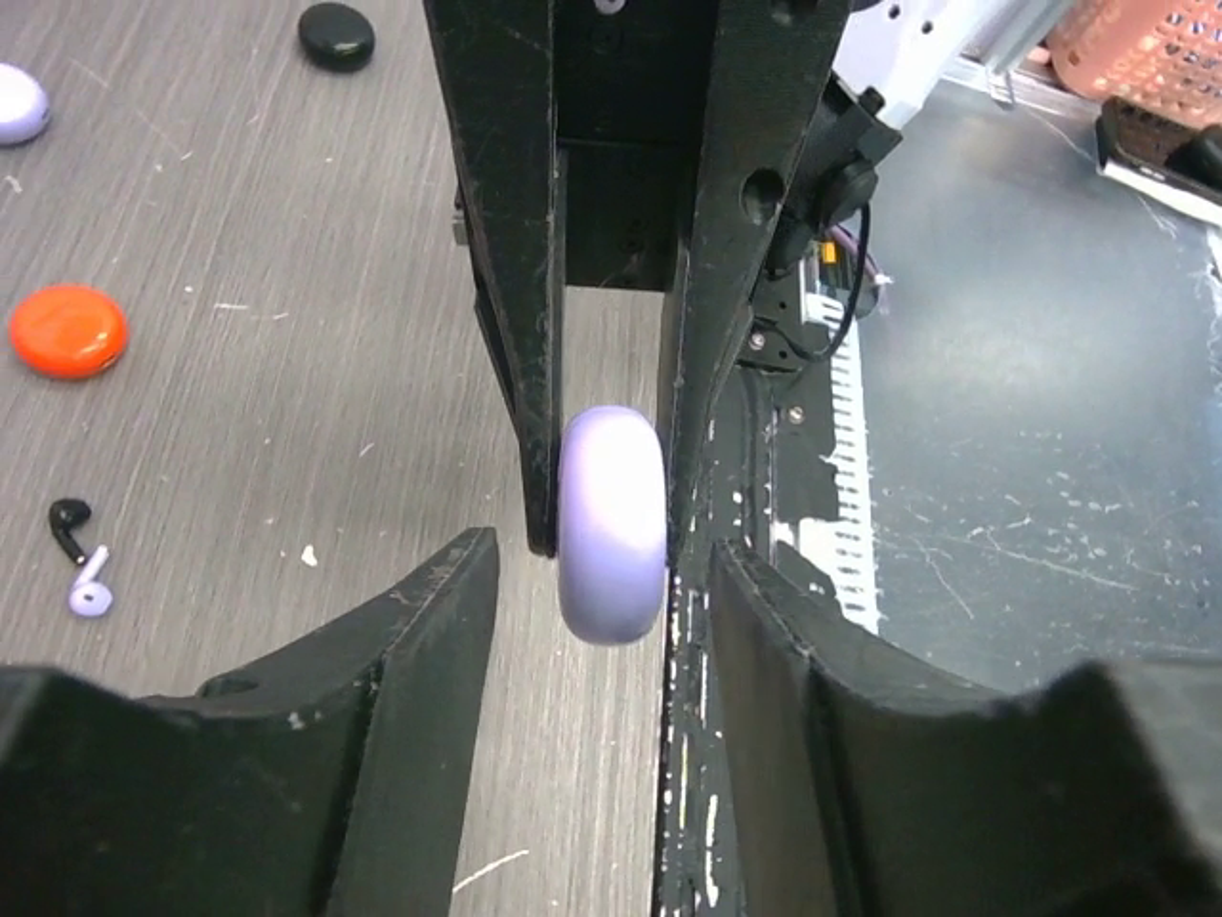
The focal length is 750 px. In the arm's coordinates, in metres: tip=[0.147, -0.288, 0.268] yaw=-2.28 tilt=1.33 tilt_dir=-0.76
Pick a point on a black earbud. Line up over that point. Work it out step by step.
Black earbud: pixel (69, 514)
Going straight down, the gripper lands at: (600, 547)
Gap right in the picture: about -0.204 m
Gap up in the picture: about 0.075 m
Picture right, in the arm's axes = (cos(yaw), sin(yaw)) = (cos(-2.28), sin(-2.28)) = (-0.651, -0.759)
Picture up, in the arm's axes = (-sin(yaw), cos(yaw)) = (0.759, -0.651)
Move = gap right * picture right + gap up * picture up = -0.204 * (-0.651, -0.759) + 0.075 * (0.759, -0.651) = (0.190, 0.106) m
New position = tip + move = (0.147, -0.288) + (0.190, 0.106) = (0.337, -0.182) m
Length of the move = sqrt(0.190^2 + 0.106^2) = 0.218 m
Already lined up (within 0.02 m)? 0.218 >= 0.02, so no
